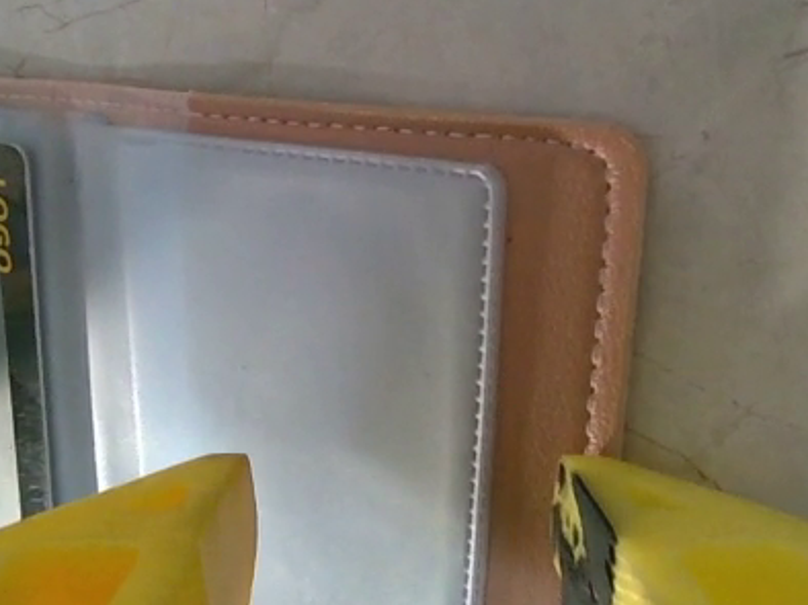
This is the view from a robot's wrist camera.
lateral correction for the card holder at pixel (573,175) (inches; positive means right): 0.7
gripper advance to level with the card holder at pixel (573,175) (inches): 0.6
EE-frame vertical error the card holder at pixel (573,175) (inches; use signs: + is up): 1.4
